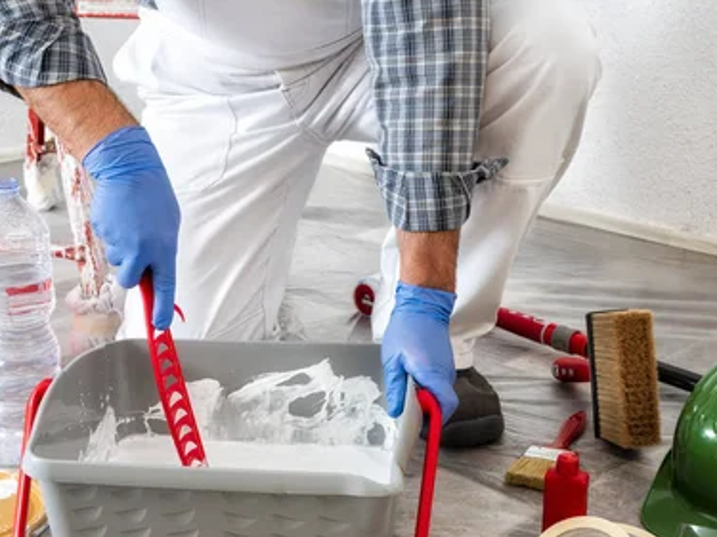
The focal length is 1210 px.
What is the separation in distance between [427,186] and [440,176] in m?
0.02

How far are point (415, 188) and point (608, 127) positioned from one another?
113 centimetres

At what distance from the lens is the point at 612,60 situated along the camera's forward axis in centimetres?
225

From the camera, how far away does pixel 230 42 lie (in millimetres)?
1472

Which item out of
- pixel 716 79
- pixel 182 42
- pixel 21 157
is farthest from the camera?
pixel 21 157

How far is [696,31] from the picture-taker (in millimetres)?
2111

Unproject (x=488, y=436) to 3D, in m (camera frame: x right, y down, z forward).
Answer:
(0.15, 0.20, 1.44)

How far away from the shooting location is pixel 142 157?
3.83ft

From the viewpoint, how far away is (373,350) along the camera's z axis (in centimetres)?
127

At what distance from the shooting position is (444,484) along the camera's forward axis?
1352mm

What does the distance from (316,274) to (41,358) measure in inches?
24.1

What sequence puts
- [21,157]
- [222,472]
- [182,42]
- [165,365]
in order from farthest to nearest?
[21,157] → [182,42] → [165,365] → [222,472]

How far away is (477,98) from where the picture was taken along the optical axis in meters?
1.28

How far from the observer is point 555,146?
1.43 metres

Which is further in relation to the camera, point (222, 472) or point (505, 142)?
point (505, 142)

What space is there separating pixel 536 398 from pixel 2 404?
67cm

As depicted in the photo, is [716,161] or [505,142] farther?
[716,161]

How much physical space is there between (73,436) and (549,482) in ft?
1.56

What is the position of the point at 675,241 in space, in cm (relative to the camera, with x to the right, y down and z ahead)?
(59, -5, 224)

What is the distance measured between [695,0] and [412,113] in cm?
104

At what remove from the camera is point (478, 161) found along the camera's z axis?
4.57 feet

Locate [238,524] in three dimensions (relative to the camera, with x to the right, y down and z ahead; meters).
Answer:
(-0.10, 0.22, 1.04)

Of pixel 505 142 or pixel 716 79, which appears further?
pixel 716 79
